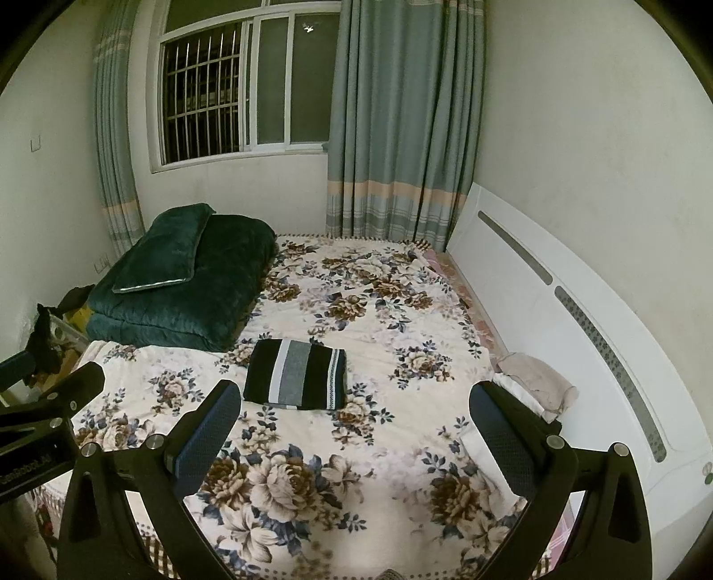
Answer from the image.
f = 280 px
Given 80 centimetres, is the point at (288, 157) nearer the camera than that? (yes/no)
no
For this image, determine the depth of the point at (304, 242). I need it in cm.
about 163.2 centimetres
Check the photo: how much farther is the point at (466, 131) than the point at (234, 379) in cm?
about 57.3 centimetres
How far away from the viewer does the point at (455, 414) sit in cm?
about 80.3 centimetres
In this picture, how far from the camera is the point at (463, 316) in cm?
about 117.5 centimetres
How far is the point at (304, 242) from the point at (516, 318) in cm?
about 126.2 centimetres
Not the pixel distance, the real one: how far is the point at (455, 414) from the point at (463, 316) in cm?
about 50.4 centimetres
